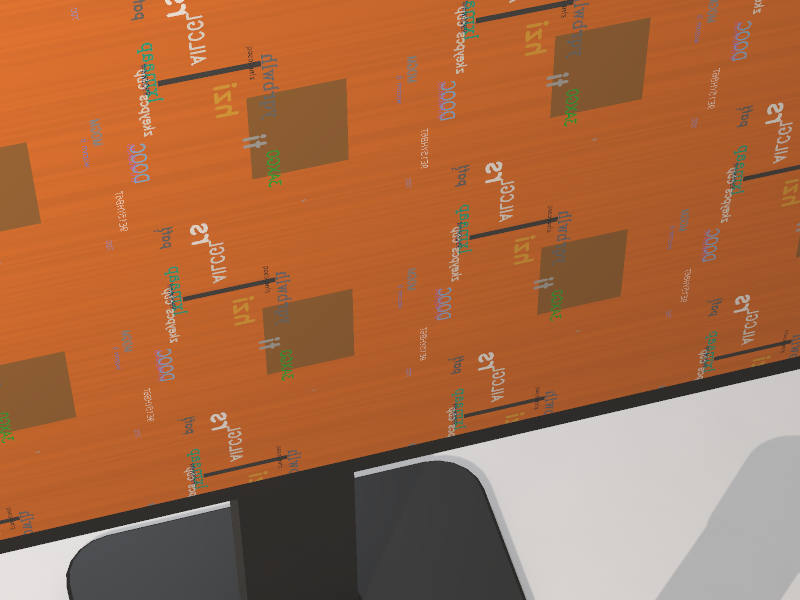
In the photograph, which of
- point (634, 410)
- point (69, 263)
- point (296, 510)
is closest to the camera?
point (69, 263)

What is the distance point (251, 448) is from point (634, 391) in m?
0.181

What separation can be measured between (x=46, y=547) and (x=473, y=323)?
314 millimetres

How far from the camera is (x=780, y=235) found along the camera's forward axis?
99.2 cm

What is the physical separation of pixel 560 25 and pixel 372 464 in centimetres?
26.1

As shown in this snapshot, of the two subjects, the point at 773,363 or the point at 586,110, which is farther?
the point at 773,363

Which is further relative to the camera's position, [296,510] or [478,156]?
[296,510]

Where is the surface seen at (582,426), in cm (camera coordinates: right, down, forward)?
(9.8, 6.8, 122.5)

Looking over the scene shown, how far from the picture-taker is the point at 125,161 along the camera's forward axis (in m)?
0.848

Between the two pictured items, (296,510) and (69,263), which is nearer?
(69,263)

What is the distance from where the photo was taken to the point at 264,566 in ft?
3.572

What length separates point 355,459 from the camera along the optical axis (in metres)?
1.028

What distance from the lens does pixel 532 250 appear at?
95.2cm

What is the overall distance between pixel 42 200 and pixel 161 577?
0.350 m

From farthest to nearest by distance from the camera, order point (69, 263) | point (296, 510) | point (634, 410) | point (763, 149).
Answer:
point (634, 410)
point (296, 510)
point (763, 149)
point (69, 263)

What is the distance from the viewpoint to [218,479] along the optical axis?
3.314ft

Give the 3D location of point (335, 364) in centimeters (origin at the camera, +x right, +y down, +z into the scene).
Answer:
(-2.7, 2.7, 97.2)

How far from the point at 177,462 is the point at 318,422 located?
0.064 meters

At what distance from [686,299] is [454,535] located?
224 millimetres

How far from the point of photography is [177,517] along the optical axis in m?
1.188

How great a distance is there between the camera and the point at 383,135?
2.873ft

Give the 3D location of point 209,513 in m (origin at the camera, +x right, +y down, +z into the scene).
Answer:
(-0.098, 0.110, 1.177)

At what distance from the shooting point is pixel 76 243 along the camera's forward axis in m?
0.873
